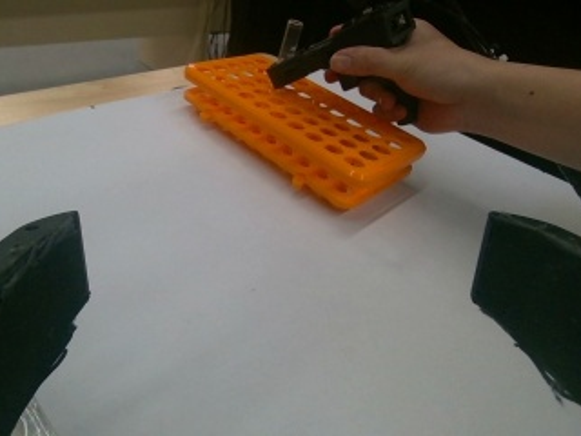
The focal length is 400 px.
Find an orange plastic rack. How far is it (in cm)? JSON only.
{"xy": [345, 153], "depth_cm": 34.0}
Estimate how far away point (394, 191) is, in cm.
39.9
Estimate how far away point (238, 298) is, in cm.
26.5
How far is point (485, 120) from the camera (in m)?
0.344
